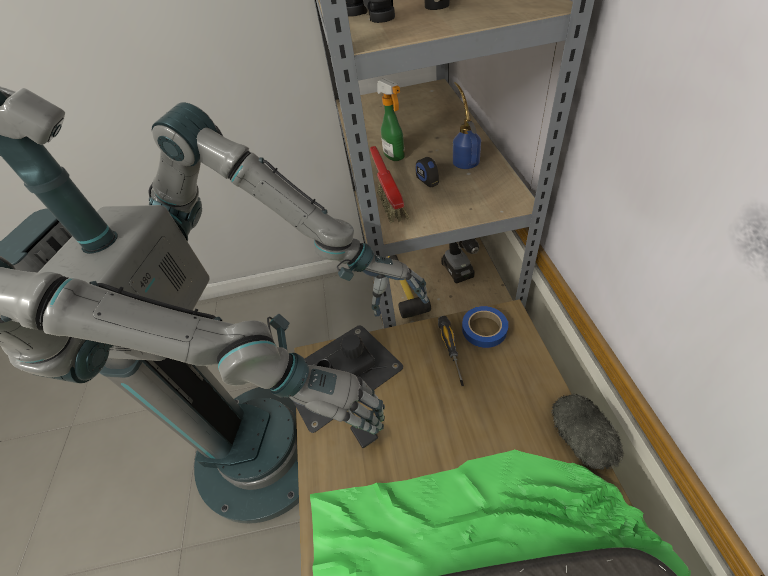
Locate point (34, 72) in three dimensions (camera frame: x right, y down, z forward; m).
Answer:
(-1.202, -0.741, 1.386)

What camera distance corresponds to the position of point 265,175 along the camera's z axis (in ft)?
2.51

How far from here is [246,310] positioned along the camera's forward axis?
85.80 inches

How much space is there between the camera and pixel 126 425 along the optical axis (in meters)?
1.80

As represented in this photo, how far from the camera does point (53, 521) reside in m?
1.56

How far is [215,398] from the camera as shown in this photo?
4.603ft

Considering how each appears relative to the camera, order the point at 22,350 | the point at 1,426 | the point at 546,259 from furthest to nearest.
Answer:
the point at 1,426 > the point at 546,259 > the point at 22,350

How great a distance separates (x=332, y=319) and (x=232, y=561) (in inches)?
41.98

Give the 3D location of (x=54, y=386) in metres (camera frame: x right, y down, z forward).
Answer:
(-1.627, 0.486, 1.990)

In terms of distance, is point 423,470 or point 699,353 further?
point 423,470

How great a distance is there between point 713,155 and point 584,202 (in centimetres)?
32.6

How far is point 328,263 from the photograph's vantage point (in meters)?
2.24

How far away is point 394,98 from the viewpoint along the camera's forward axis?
1.08 metres

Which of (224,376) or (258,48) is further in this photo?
(258,48)

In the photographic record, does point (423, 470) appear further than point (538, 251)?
No

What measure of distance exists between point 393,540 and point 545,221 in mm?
829

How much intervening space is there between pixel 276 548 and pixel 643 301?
1399 mm

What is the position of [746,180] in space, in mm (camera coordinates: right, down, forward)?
(456, -135, 507)

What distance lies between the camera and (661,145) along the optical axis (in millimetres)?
629

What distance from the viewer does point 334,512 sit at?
78.3 centimetres

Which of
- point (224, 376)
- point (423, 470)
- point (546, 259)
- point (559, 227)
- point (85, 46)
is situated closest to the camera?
point (224, 376)

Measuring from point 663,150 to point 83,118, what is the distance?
1.85m

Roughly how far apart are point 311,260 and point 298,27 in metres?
1.11
